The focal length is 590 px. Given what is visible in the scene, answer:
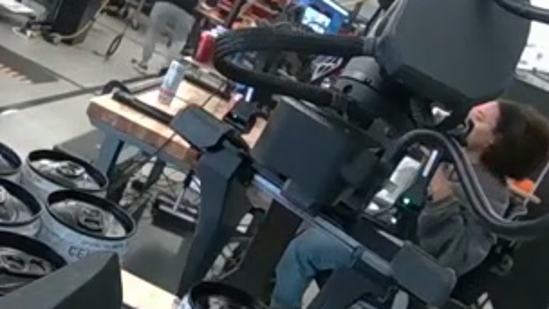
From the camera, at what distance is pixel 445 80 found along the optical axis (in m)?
0.263

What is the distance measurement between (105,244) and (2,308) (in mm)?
257

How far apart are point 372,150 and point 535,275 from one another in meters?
3.428

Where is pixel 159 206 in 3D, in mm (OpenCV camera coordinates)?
(-536, 248, 2762)

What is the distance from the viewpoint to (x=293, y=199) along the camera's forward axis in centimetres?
32.0

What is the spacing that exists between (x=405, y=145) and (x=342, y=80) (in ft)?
0.179

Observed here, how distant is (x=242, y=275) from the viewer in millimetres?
353

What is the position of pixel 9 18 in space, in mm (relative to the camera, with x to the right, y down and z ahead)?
(-2373, -1214, 5356)

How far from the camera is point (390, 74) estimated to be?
0.277 metres

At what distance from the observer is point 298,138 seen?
0.926 ft

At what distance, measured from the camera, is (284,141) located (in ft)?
0.936

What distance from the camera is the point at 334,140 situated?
0.275m

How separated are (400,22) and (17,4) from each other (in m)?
5.730

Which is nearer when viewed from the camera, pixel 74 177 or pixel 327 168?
pixel 327 168

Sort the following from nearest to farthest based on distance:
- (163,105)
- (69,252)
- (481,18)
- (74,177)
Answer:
(481,18) < (69,252) < (74,177) < (163,105)

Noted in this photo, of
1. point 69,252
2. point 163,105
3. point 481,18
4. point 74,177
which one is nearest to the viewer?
point 481,18

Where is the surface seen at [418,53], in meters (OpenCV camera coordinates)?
(0.064, -0.045, 0.262)

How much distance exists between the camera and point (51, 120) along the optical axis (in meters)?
3.877

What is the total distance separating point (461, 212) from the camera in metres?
1.911

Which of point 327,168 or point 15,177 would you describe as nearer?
point 327,168

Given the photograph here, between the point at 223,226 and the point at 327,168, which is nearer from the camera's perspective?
the point at 327,168

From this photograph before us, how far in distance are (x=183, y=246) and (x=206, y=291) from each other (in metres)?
2.515

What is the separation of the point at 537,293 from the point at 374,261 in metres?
3.443
